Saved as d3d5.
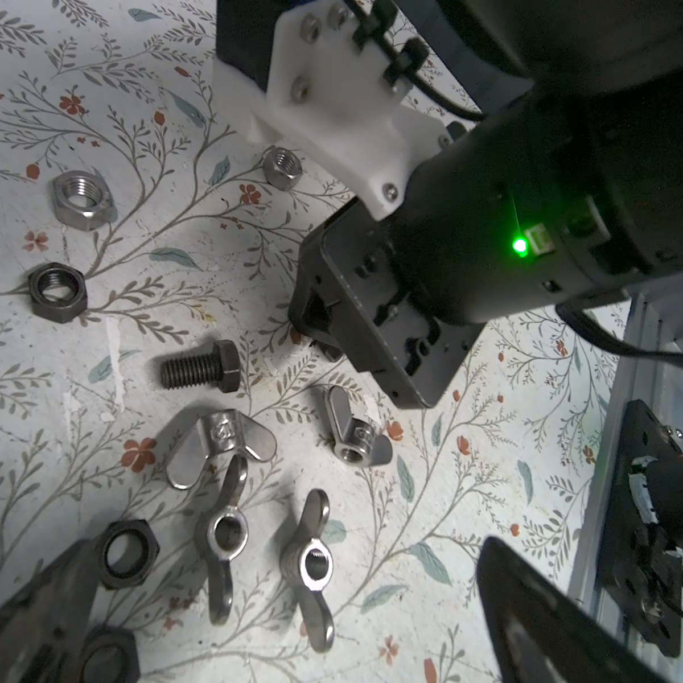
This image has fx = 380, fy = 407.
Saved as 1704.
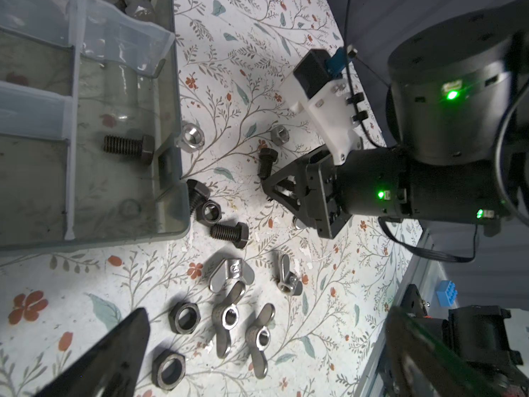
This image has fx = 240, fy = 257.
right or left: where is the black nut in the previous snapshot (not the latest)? left
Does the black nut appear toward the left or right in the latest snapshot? left
